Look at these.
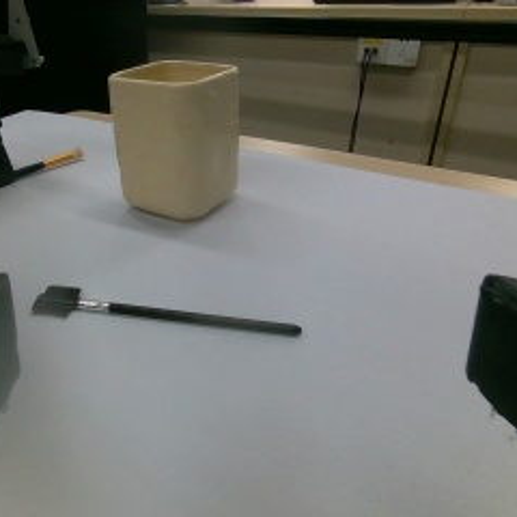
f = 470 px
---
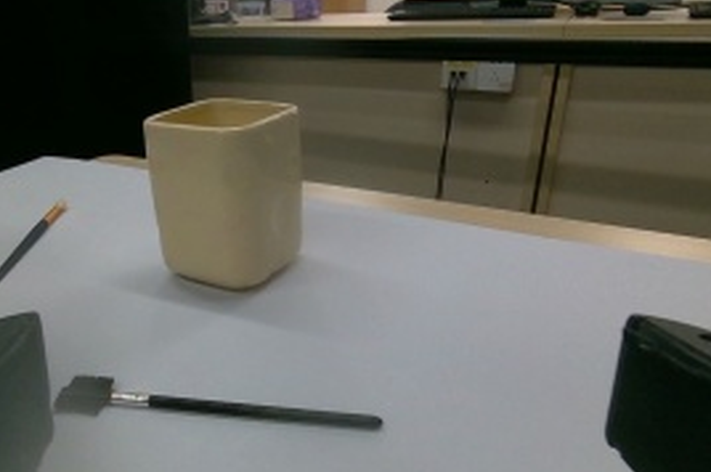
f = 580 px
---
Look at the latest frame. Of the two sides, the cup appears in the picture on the left.
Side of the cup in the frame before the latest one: left.
